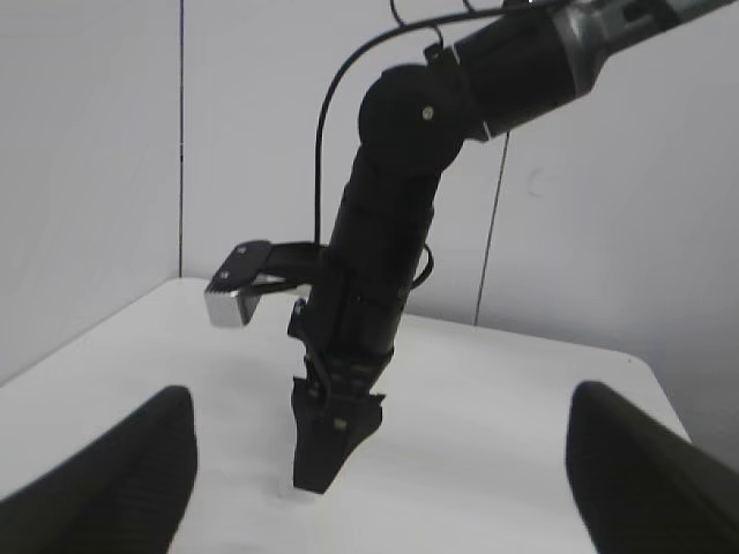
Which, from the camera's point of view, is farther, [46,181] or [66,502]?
[46,181]

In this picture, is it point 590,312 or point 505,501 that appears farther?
point 590,312

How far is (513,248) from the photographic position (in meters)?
0.67

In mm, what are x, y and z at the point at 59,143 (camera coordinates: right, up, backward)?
(-272, 100, -502)

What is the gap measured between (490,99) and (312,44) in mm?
405

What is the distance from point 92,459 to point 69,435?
0.40 metres

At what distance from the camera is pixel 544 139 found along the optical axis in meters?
0.63

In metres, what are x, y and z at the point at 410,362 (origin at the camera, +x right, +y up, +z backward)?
(0.042, -0.107, -0.578)

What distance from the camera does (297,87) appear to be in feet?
2.16

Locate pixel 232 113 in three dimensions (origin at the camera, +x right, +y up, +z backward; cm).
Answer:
(-16.2, 17.1, -67.6)

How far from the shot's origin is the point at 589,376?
1.950 feet

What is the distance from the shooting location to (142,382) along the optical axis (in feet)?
1.64

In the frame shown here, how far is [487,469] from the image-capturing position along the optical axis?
435 mm

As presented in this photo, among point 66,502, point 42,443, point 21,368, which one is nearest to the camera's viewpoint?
point 66,502

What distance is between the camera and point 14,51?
44.0 cm

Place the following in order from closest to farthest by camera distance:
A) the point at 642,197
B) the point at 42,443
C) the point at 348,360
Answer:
1. the point at 348,360
2. the point at 42,443
3. the point at 642,197

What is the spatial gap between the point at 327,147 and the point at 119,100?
22.5cm

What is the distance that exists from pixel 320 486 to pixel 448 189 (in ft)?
1.27

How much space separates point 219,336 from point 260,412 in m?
0.14

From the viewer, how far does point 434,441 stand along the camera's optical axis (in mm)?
459

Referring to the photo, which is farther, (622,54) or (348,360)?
(622,54)

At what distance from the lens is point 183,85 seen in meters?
0.68

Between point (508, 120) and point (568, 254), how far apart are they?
0.40 meters
